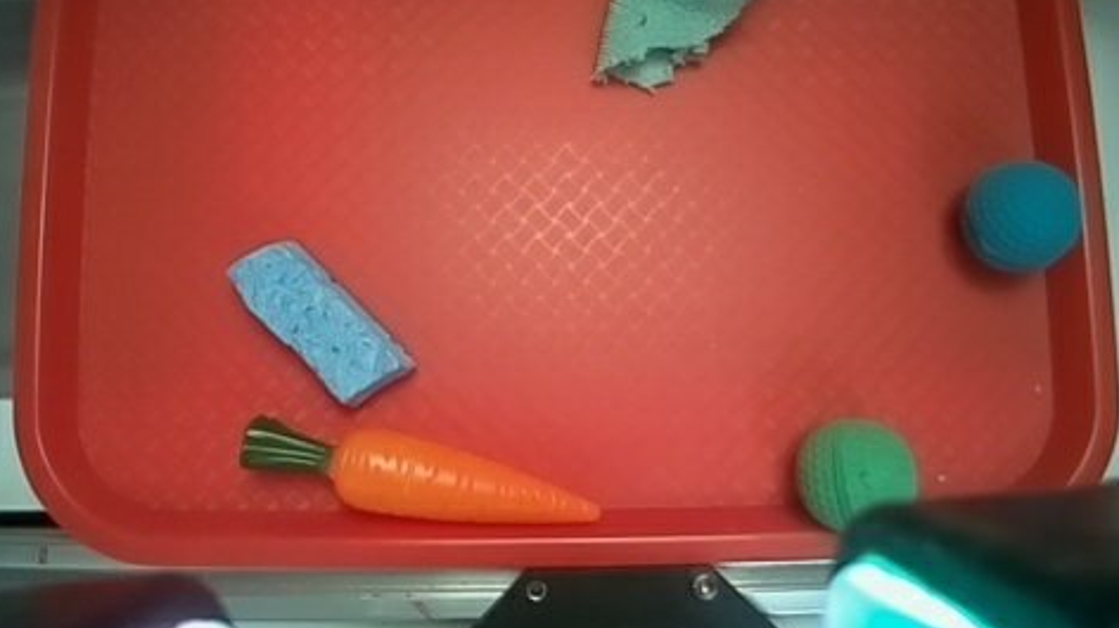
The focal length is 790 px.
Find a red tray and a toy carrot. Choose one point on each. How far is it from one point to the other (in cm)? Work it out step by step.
Red tray: at (541, 119), depth: about 32.1 cm
Toy carrot: at (423, 472), depth: about 28.5 cm
Gap across the image: about 14.6 cm
Depth gap = 32.1 - 28.5 = 3.6 cm
Distance = sqrt(gap across the image^2 + depth gap^2) = sqrt(14.6^2 + 3.6^2) = 15.0 cm
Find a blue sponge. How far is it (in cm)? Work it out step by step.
Location: (318, 323)
Opposite edges: (254, 254), (382, 387)
Apparent size = sqrt((382 - 254)^2 + (387 - 254)^2) = 185 px
Physical size: about 7.3 cm
Depth = focal length * physical size / apparent size = 790 * 7.3 / 185 = 31.2 cm
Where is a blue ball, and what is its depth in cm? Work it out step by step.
Location: (1018, 214)
Opposite edges: (1021, 162), (1021, 273)
Apparent size = 273 - 162 = 111 px
Physical size: about 4.3 cm
Depth = focal length * physical size / apparent size = 790 * 4.3 / 111 = 30.6 cm
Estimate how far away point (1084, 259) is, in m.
0.30
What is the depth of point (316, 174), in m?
0.32
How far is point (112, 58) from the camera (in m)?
0.32
